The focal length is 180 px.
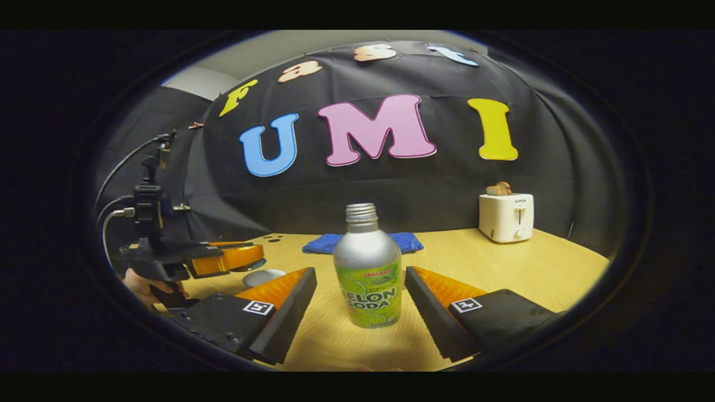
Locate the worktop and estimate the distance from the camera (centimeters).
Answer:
[503, 268], 25.3 centimeters

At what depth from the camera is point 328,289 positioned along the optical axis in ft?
0.966

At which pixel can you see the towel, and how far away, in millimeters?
(327, 243), 552 millimeters

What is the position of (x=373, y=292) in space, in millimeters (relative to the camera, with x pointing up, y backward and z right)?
(-91, -146, 14)

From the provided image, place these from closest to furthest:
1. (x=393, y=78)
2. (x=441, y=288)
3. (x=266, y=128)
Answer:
(x=441, y=288), (x=393, y=78), (x=266, y=128)

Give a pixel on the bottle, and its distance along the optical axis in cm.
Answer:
(367,268), 14.0 cm

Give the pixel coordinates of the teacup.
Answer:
[263, 277]

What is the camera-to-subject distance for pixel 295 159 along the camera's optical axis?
61.0 centimetres

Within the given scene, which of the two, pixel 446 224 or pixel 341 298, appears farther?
pixel 446 224

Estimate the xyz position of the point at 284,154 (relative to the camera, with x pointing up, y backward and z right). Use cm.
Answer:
(21.8, -59.8, -27.7)

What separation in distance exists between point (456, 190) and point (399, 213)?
0.706ft

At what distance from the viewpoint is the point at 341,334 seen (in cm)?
17.0

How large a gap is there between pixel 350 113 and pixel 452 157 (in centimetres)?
37.2

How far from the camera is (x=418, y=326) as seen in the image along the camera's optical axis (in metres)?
0.169

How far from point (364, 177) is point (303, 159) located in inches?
9.40

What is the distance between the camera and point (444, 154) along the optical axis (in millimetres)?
493

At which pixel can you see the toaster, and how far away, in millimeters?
(506, 216), 341 millimeters

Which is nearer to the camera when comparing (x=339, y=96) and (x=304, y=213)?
(x=339, y=96)

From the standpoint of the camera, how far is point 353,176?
586mm

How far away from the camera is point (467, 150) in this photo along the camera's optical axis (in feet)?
1.527

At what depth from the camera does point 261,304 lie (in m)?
0.070

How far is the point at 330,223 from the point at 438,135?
0.521 meters
